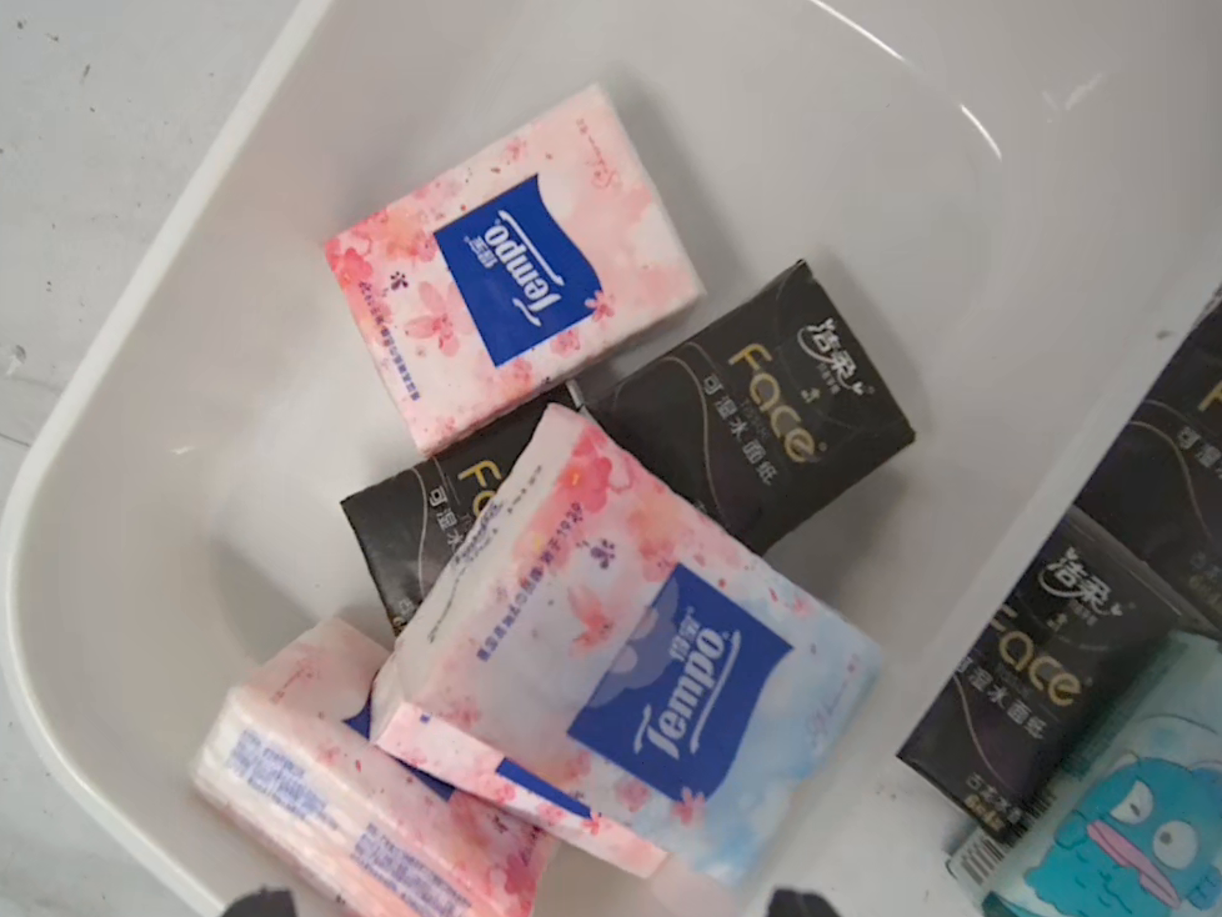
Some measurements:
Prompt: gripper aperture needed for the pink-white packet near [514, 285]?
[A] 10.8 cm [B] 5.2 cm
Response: B

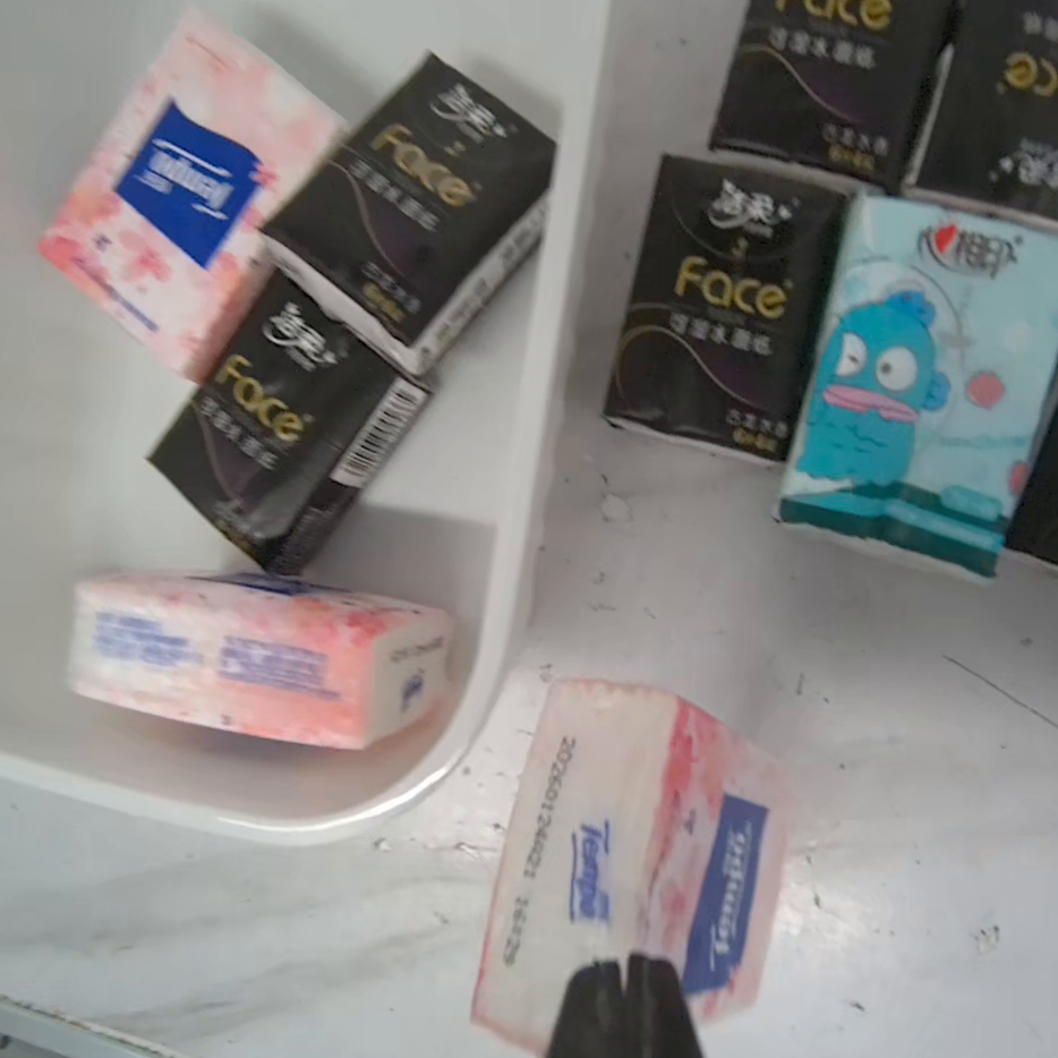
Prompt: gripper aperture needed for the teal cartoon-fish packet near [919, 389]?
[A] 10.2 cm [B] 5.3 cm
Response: B

